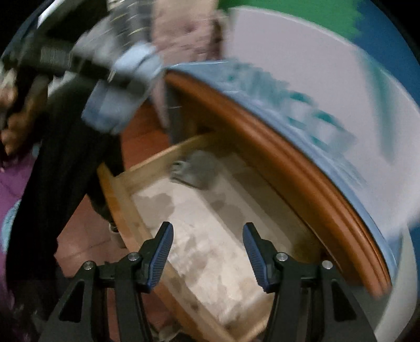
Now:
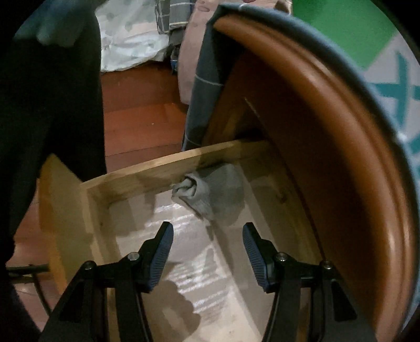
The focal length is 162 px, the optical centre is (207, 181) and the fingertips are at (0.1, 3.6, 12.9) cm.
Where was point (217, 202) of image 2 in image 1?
[200, 175]
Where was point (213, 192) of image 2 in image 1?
[195, 170]
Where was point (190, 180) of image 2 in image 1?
[178, 165]
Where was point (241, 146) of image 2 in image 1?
[204, 137]
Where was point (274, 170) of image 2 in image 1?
[234, 148]
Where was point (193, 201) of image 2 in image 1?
[184, 177]
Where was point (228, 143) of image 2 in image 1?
[195, 137]
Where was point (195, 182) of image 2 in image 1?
[181, 165]
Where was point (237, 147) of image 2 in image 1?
[202, 139]
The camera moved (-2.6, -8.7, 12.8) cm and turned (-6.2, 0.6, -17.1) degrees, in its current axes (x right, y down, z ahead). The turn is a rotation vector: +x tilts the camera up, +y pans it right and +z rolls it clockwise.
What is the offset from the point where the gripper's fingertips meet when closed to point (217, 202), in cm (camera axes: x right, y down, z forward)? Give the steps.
Match in image 1: (200, 175)
Lens distortion: small
Corrected for the turn = (200, 175) rotated by (6.2, -0.6, 17.1) degrees = (203, 155)
Disparity in y = 155 − 202 = -47 px
Pixels from centre = 155 − 181 = -26 px
Depth = (focal length × move down − pixels from centre × move ahead) ÷ disparity = (162 × (-8.7) − (-26) × 12.8) ÷ (-47) = (-1409.4 − (-332.8)) ÷ (-47) = -1076.6 ÷ (-47) = 22.9 cm
Right of the camera = (x − centre x) × depth ÷ focal length = (217 − 207) × 22.9 ÷ 162 = 1.4 cm
Down from the camera = (y − centre y) × depth ÷ focal length = (202 − 181) × 22.9 ÷ 162 = 3.0 cm
From the fingertips = (right, down, depth) − fingertips = (1.4, 3.0, 22.9) − (0.1, 3.6, 12.9) = (1.3, -0.6, 10.0) cm
Would the fingertips close on that exact spot? no
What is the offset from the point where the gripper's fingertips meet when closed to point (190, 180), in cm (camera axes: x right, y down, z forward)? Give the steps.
Match in image 1: (178, 165)
Lens distortion: small
Corrected for the turn = (178, 165) rotated by (6.2, -0.6, 17.1) degrees = (184, 139)
Disparity in y = 139 − 180 = -41 px
Pixels from centre = 139 − 181 = -42 px
Depth = (focal length × move down − pixels from centre × move ahead) ÷ disparity = (162 × (-8.7) − (-42) × 12.8) ÷ (-41) = (-1409.4 − (-537.6)) ÷ (-41) = -871.8 ÷ (-41) = 21.3 cm
Right of the camera = (x − centre x) × depth ÷ focal length = (190 − 207) × 21.3 ÷ 162 = -2.2 cm
Down from the camera = (y − centre y) × depth ÷ focal length = (180 − 181) × 21.3 ÷ 162 = -0.1 cm
From the fingertips = (right, down, depth) − fingertips = (-2.2, -0.1, 21.3) − (0.1, 3.6, 12.9) = (-2.3, -3.7, 8.4) cm
Would the fingertips close on that exact spot? no
